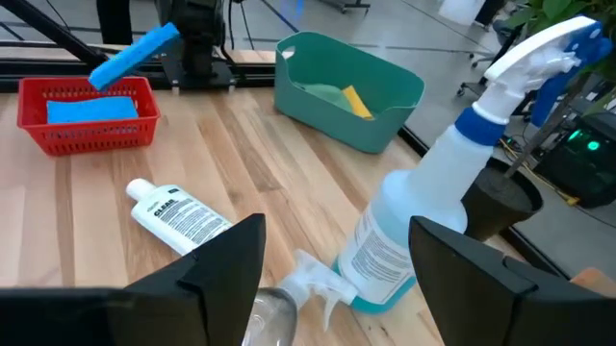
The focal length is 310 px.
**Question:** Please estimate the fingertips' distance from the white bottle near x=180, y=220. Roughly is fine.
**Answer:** approx. 29 centimetres

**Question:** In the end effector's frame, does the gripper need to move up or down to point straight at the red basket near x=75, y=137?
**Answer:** down

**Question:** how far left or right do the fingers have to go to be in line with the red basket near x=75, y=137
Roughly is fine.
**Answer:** left 31 centimetres

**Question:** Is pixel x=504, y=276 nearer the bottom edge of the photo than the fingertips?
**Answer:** yes

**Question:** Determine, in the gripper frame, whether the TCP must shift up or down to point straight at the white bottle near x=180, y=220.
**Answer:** down

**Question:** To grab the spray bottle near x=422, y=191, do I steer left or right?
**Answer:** right

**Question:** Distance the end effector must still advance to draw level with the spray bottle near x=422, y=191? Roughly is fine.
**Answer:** approx. 15 centimetres

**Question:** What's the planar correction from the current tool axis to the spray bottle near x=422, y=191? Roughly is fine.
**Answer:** right 9 centimetres, down 5 centimetres

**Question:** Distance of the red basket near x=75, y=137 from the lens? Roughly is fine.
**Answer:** approx. 40 centimetres

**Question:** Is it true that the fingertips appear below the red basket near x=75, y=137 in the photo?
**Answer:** yes

